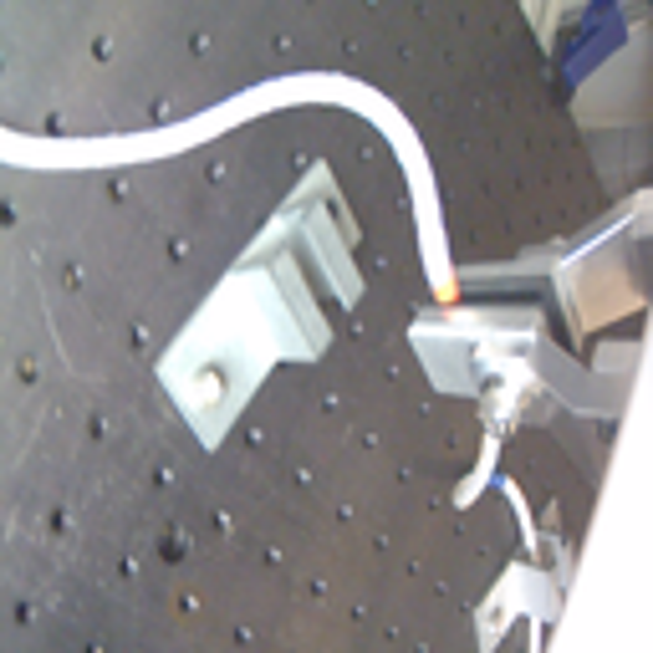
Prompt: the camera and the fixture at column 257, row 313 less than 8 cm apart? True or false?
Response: False

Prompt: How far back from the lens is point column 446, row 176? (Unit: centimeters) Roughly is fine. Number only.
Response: 25

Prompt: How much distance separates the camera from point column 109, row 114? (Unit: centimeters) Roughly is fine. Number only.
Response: 16

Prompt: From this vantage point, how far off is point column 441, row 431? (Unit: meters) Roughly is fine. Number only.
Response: 0.25

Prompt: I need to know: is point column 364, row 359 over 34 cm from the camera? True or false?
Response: False

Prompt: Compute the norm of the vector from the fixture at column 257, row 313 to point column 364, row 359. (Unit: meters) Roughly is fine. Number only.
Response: 0.06

